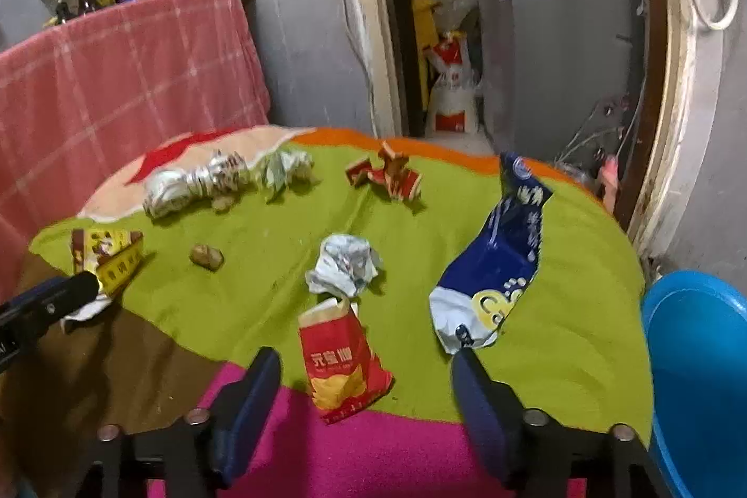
open gripper how much for the red pack @ (346, 376)?
Answer:
2.7 cm.
For this image, determine the depth of the red checked cloth @ (180, 72).
Answer:
34.5 cm.
